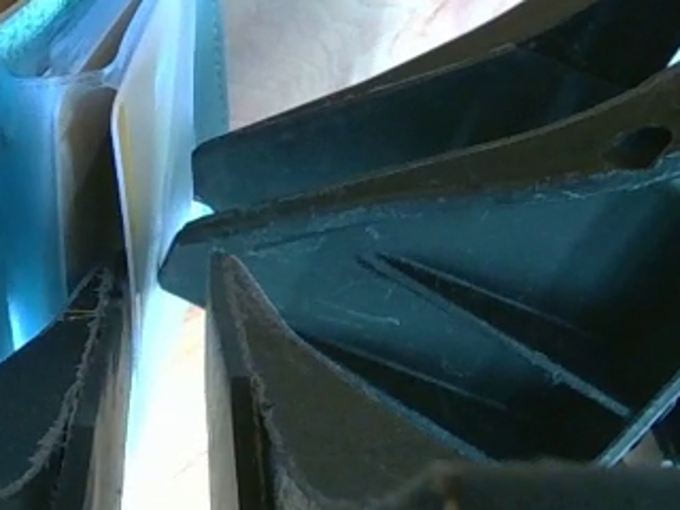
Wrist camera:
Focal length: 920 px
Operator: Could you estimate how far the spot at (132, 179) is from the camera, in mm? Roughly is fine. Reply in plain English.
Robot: Roughly 148 mm.
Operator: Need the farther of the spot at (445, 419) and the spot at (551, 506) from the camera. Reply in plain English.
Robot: I'd go with the spot at (445, 419).
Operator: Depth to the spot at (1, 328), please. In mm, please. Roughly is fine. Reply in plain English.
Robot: That's 151 mm.
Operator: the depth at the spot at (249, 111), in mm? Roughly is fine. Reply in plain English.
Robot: That's 215 mm.
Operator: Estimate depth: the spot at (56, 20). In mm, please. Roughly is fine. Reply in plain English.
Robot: Roughly 139 mm.
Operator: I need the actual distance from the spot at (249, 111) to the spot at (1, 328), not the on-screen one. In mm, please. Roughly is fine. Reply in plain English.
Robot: Around 87 mm.
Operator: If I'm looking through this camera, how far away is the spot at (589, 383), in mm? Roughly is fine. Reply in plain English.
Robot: It's 158 mm away.
